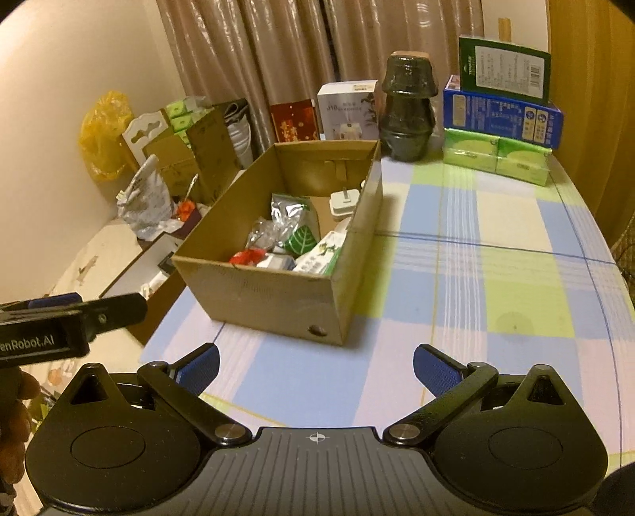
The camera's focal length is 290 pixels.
**Looking at this photo, would you say the open cardboard box seen at (274, 293) is nearer to the camera than the white plug adapter seen at (345, 201)? (yes/no)**
yes

**From this vantage point, how far off is the spot at pixel (168, 84)? A rough figure will do. Reply in plain English.**
The depth is 1549mm.

**For the log: distance between the white plug adapter seen at (345, 201) and the silver foil bag seen at (288, 209)? A rough figure will do. Reply in plain English.**
104mm

**what is distance of the white-green carton seen at (319, 258) to the camera
A rough figure will do. Reply in plain English.**
Approximately 414mm.

**distance the dark wrapped pot seen at (406, 106) and the green leaf packet seen at (303, 240)
A rough figure will do. Reply in plain English.**
About 393mm apart.

**Which is further into the scene, the red packet seen at (247, 256) or the dark wrapped pot seen at (406, 106)? Reply in plain English.**
The dark wrapped pot is deeper.

**Quick one: depth of the green leaf packet seen at (303, 240)? A rough figure will do. Reply in plain English.**
I'd say 472mm.

